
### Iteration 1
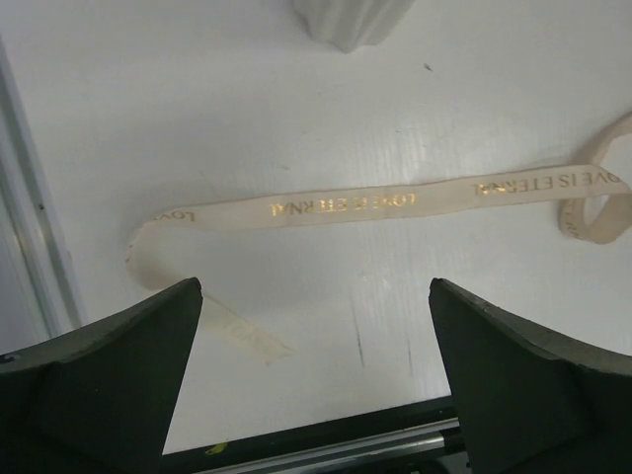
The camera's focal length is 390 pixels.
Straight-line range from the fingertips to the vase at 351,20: 0.164m.

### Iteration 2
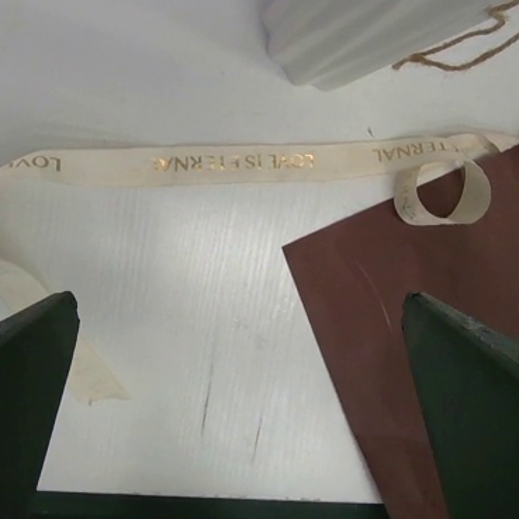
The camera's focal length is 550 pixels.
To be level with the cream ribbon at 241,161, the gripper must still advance 0.196m.
